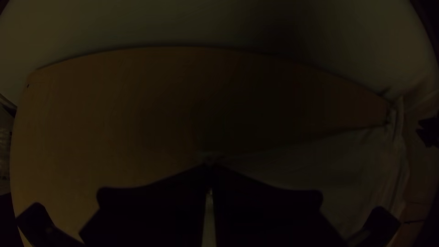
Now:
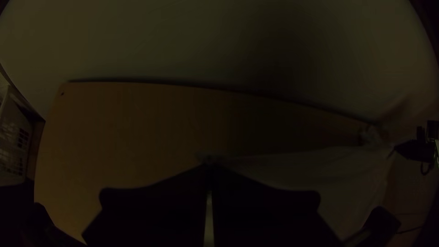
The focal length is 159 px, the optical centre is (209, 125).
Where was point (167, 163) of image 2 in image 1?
[134, 166]
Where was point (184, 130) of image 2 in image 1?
[159, 110]
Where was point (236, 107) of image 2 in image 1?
[242, 70]
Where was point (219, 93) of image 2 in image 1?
[215, 51]
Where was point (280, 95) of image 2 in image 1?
[300, 58]
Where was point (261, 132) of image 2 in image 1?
[284, 108]
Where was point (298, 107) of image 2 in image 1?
[325, 74]
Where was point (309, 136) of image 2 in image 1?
[342, 113]
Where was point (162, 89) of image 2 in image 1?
[130, 55]
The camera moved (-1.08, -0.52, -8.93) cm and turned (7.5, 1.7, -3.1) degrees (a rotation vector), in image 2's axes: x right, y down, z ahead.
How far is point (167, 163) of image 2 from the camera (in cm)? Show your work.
Same point in image 1: (134, 166)
Lens distortion: too large to triangulate
Estimated depth ≈ 19.6 cm
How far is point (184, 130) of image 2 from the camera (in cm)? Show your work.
Same point in image 1: (159, 110)
Lens distortion: small
Without the rotation = (159, 110) rotated by (-7.5, -1.7, 3.1) degrees = (154, 128)
Parallax in x = 154 - 184 = -30 px
Pixels from centre = 154 - 209 = -55 px
Depth = (focal length * move right - pixels from centre * move ahead) / parallax = (159 * (-1.08) - (-55) * (-8.93)) / (-30) = (-171.72 - 491.15) / (-30) = -662.87 / (-30) = 22.1 cm
